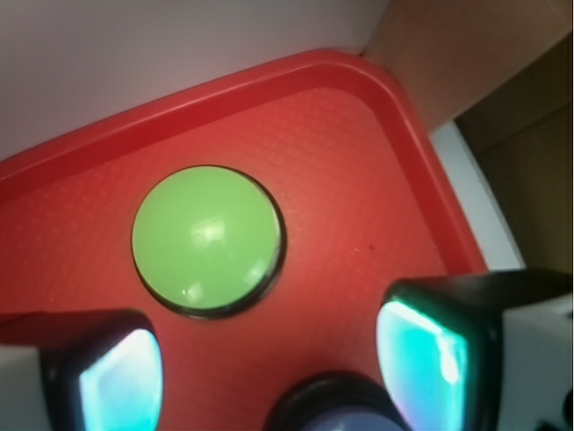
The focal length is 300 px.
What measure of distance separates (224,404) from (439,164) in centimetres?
19.0

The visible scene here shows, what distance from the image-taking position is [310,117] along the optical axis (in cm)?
19.3

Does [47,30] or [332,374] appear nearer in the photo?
[47,30]

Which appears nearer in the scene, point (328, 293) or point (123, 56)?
point (123, 56)

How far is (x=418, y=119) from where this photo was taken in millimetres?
181

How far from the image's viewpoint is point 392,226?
0.609ft

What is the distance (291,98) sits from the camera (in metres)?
0.19

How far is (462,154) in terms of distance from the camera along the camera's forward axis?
203 mm

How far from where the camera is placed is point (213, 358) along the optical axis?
6.49 inches

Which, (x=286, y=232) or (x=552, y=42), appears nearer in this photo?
(x=552, y=42)

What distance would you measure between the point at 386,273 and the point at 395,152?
0.08 m

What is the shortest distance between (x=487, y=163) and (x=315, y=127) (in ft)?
0.43

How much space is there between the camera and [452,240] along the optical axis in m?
0.18

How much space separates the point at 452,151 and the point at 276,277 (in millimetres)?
153

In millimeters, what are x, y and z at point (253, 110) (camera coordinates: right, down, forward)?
(-12, -70, 191)

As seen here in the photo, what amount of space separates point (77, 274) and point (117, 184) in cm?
5.8

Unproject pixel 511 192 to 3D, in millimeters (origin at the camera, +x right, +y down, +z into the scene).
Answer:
(171, -19, 200)

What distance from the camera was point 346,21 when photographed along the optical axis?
0.17 m

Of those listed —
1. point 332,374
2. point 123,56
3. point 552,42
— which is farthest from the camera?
point 332,374

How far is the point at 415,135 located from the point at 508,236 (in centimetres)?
10.2

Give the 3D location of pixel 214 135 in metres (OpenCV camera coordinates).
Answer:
(-0.037, -0.053, 0.186)

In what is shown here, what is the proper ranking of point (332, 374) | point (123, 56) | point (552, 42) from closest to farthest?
point (552, 42) → point (123, 56) → point (332, 374)

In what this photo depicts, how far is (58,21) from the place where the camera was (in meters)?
0.11
